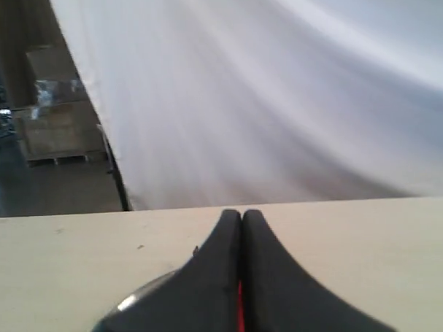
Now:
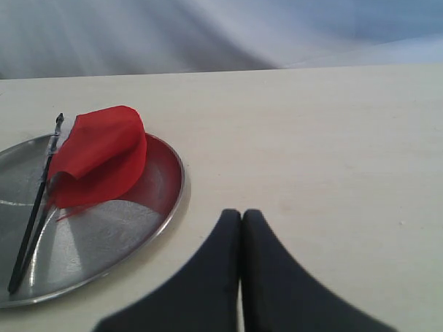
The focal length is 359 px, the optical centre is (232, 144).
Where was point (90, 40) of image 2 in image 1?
[214, 169]
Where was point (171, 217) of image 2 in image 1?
out of view
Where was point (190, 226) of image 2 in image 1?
out of view
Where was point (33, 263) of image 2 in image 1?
out of view
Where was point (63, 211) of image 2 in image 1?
out of view
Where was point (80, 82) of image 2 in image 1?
[208, 209]
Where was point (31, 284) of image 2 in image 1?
out of view
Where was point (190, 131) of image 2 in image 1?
[310, 263]
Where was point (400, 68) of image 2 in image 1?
out of view
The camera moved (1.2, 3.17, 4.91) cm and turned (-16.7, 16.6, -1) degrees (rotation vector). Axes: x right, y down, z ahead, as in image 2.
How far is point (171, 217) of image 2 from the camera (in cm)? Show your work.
In image 1: out of view, so can't triangulate
Depth ≈ 35.7 cm
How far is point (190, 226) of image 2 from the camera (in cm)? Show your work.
In image 1: out of view, so can't triangulate
Depth ≈ 36.7 cm
